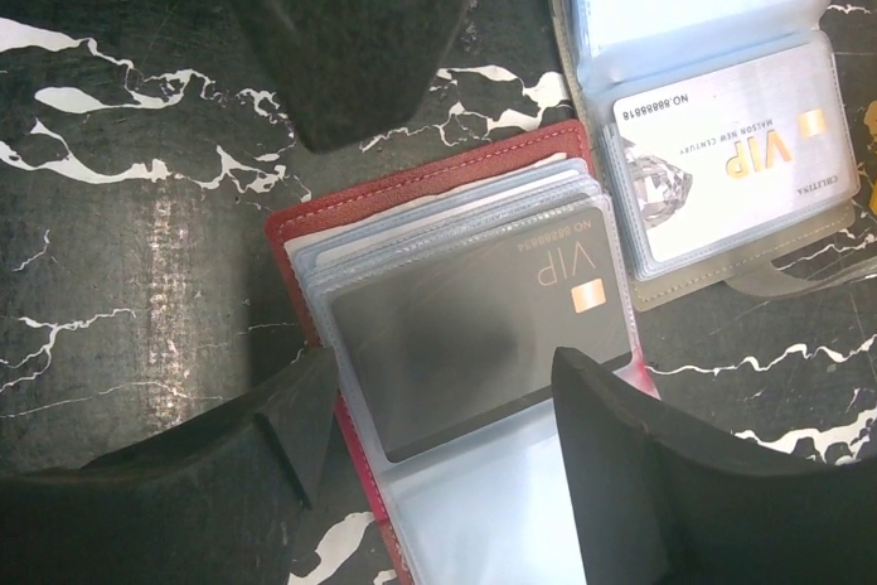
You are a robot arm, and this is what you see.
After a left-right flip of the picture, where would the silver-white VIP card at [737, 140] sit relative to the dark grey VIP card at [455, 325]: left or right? left
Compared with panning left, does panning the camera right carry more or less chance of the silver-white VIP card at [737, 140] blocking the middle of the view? more
